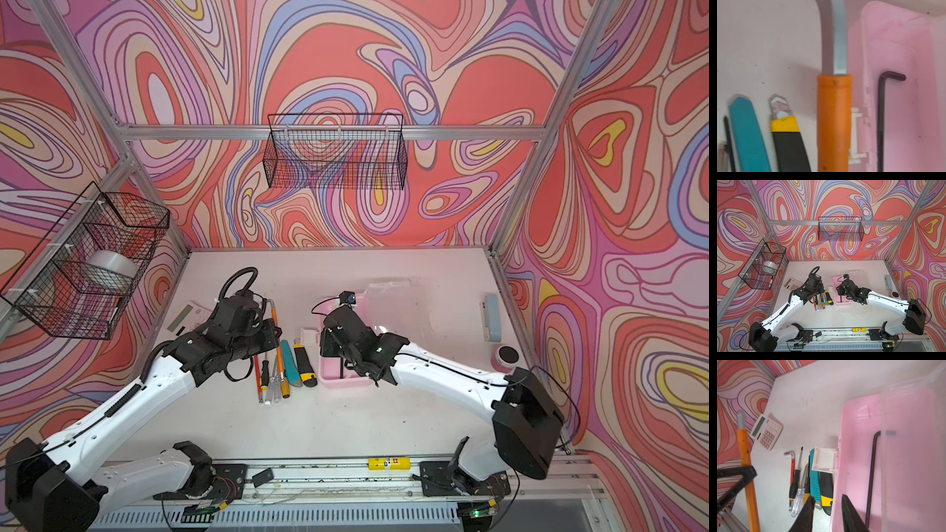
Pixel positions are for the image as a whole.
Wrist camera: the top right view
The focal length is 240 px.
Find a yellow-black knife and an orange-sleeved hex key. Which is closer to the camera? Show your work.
Yellow-black knife: pixel (792, 166), depth ≈ 25.4 cm
Orange-sleeved hex key: pixel (832, 143), depth ≈ 7.7 cm
Comparison: 7.7 < 25.4
Closer: orange-sleeved hex key
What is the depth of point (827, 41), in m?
0.075
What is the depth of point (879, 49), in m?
0.340
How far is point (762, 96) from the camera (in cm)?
26.6
